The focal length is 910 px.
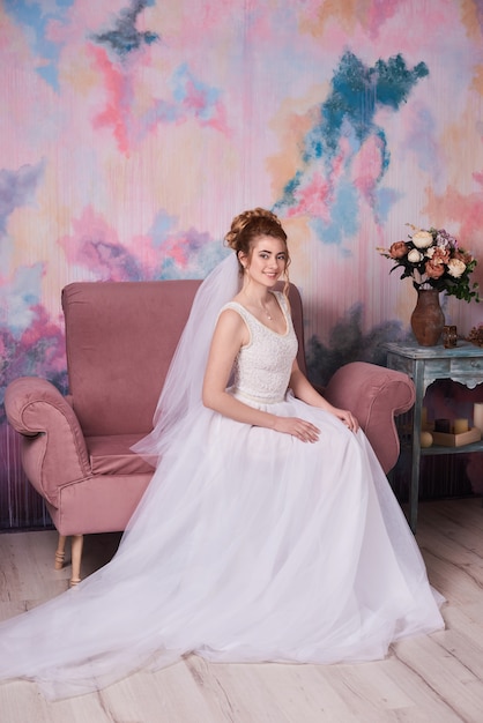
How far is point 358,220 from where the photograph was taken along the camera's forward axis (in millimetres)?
4465

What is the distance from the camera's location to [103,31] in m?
4.01

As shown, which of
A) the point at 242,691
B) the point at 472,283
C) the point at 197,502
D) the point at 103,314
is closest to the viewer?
the point at 242,691

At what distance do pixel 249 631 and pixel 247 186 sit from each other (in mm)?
2174

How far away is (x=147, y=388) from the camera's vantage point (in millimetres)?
3877

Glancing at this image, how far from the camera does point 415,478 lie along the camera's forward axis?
4.12 m

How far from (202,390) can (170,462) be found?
0.28 meters

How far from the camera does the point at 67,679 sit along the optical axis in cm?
266

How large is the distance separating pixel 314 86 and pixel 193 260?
39.7 inches

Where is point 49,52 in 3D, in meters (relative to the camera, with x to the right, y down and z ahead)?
(-0.83, -1.34, 3.96)

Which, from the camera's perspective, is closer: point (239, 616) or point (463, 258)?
point (239, 616)

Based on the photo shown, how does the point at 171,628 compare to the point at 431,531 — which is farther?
the point at 431,531

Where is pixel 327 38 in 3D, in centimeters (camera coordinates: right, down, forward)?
(40, -152, 430)

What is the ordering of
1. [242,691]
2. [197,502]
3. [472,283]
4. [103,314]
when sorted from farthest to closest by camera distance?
[472,283] > [103,314] > [197,502] > [242,691]

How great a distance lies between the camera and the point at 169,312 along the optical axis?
3.94m

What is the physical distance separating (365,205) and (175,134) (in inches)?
39.3

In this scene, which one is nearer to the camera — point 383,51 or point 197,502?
point 197,502

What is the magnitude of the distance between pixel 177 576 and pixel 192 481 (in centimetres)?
33

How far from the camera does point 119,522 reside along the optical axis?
133 inches

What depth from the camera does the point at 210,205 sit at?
4242 millimetres

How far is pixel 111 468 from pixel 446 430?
1.75 m

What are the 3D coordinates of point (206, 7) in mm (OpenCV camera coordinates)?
(-158, -1592, 4109)

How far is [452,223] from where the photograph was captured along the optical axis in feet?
15.2
